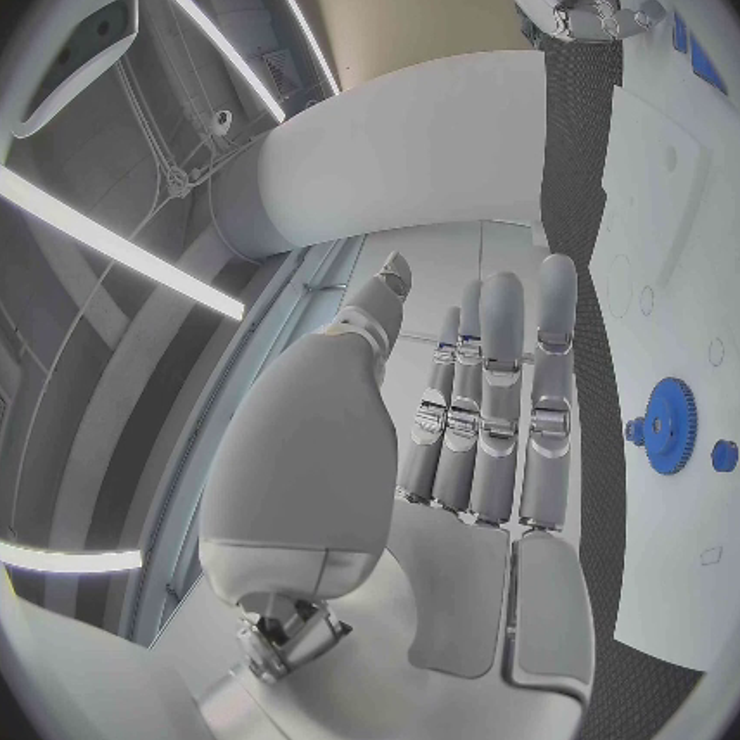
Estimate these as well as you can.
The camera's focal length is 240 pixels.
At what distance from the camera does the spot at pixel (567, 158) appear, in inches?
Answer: 11.0 inches.
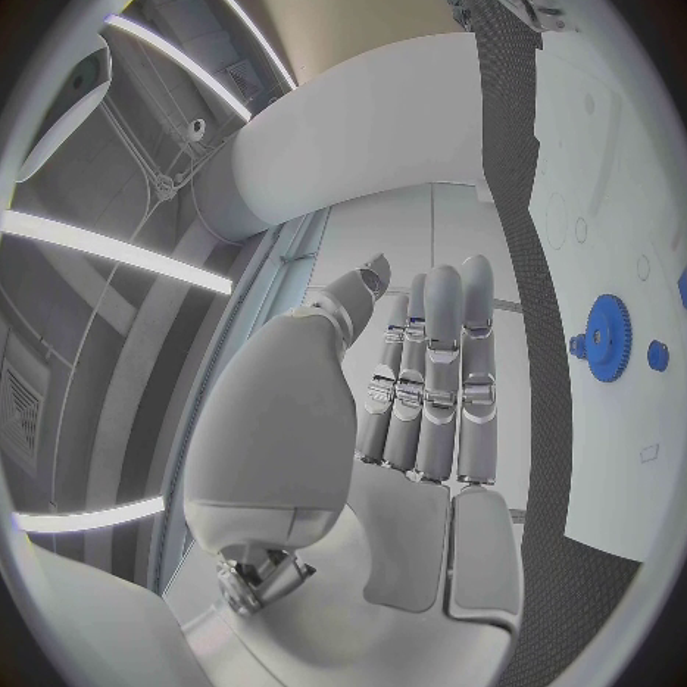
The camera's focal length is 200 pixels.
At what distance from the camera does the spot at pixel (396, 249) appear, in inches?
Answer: 52.5 inches.
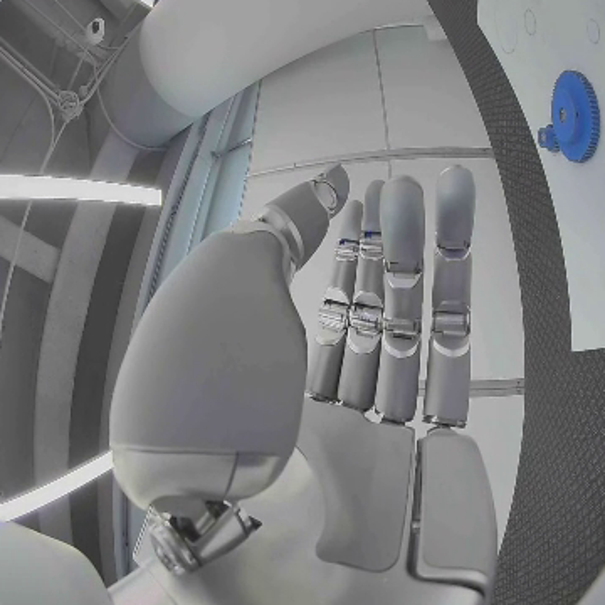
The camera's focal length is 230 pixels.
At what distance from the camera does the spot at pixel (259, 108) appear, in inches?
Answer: 54.6 inches.
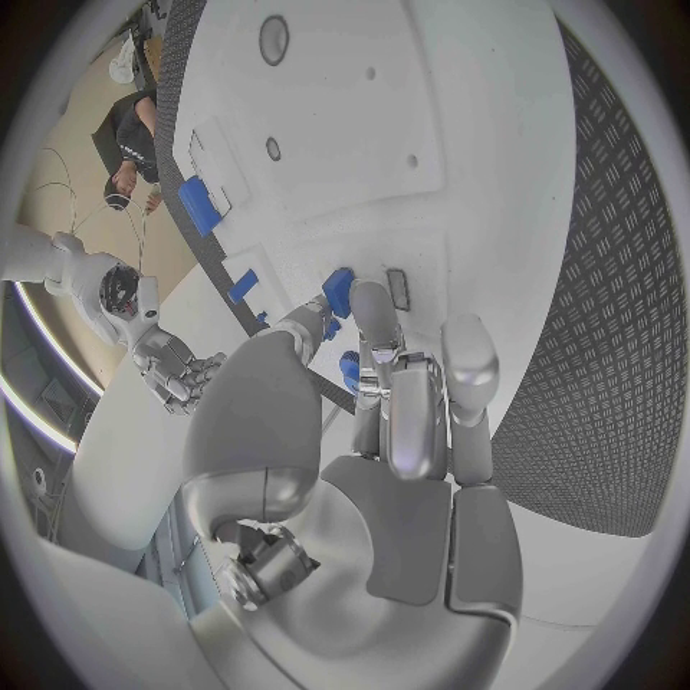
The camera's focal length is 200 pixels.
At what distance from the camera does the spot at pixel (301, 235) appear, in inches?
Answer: 5.3 inches.
